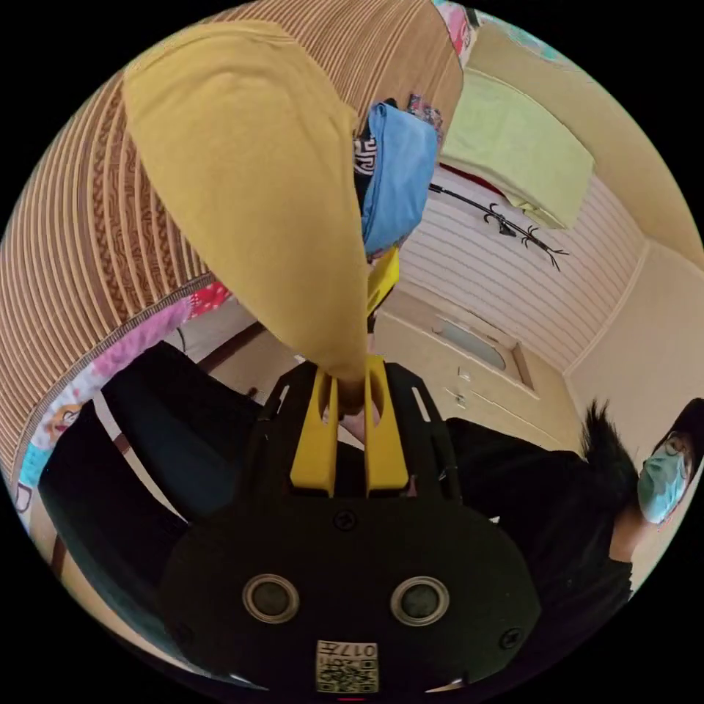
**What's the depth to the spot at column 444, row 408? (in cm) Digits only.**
110.8

